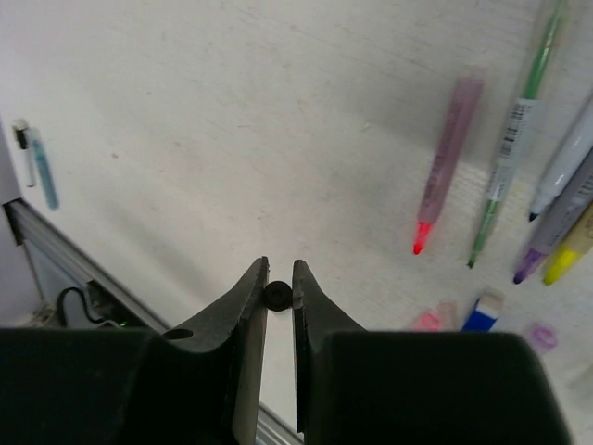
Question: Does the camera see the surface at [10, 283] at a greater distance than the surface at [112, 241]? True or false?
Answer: true

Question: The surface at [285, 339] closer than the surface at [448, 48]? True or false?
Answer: false

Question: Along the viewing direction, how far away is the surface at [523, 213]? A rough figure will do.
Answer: 18 centimetres

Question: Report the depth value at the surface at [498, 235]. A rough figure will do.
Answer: 19 centimetres

